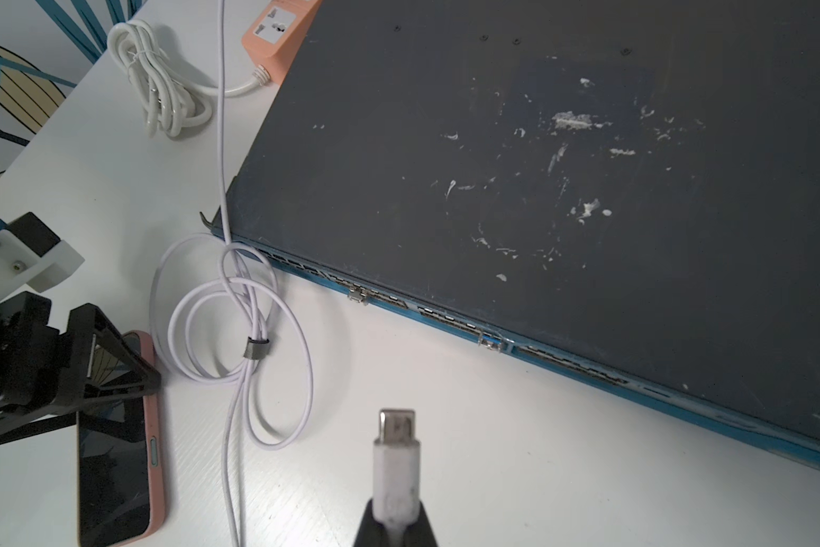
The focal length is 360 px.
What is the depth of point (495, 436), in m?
0.227
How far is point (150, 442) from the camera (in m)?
0.274
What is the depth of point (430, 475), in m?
0.230
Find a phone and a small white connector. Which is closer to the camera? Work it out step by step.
Phone: pixel (120, 506), depth ≈ 26.5 cm
Small white connector: pixel (395, 446), depth ≈ 7.8 cm
Depths: 7.8 < 26.5
Answer: small white connector
